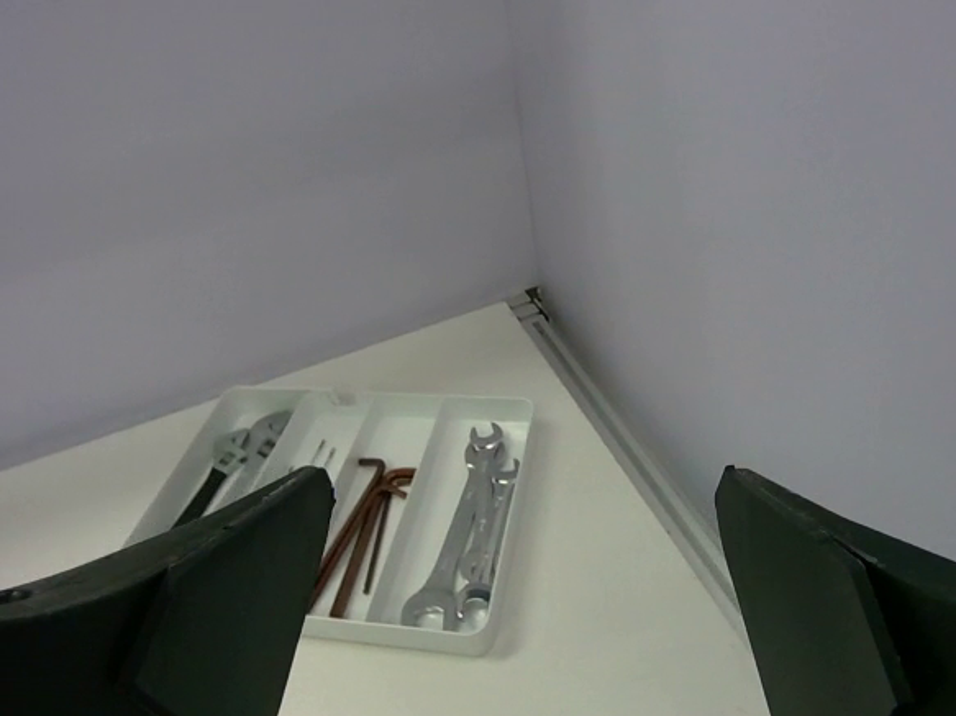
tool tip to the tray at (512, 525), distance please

44.6 cm

